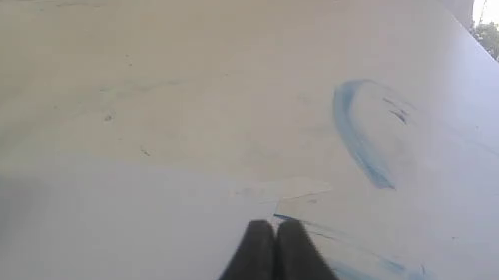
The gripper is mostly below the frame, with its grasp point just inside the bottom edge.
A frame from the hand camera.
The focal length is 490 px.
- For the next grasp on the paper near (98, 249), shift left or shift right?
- In this image, the paper near (98, 249) sits on the gripper's left.
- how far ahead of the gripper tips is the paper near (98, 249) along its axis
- In the pointing direction, the distance still to close between the jaws and the paper near (98, 249) is 0.170 metres.
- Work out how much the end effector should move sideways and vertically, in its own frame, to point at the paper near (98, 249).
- The alignment correction needed for the paper near (98, 249) in the gripper's own frame is 0.107 metres left and 0.110 metres down.
